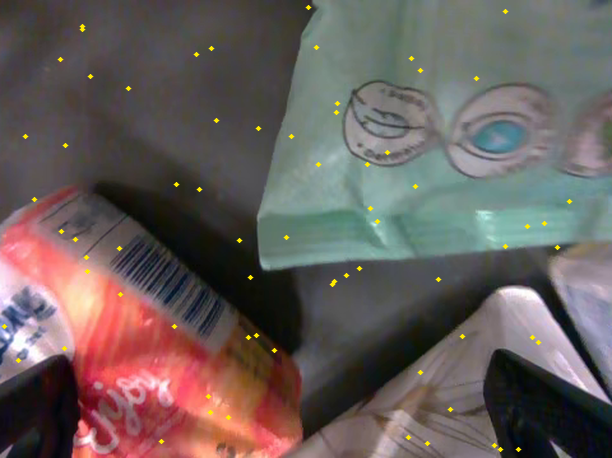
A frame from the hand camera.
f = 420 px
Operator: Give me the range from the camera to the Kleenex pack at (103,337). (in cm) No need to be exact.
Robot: 8 centimetres.
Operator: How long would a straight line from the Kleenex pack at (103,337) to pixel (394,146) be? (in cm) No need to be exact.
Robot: 6 centimetres.
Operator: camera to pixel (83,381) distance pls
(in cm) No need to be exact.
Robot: 8 centimetres.
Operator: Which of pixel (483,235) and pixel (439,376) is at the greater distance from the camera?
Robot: Pixel (439,376).
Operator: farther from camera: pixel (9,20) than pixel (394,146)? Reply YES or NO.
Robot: YES.
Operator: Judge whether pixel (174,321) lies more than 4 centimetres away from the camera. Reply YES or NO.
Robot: YES.
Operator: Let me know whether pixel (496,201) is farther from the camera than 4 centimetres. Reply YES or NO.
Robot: YES.
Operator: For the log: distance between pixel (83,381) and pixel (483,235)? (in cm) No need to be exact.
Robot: 8 centimetres.
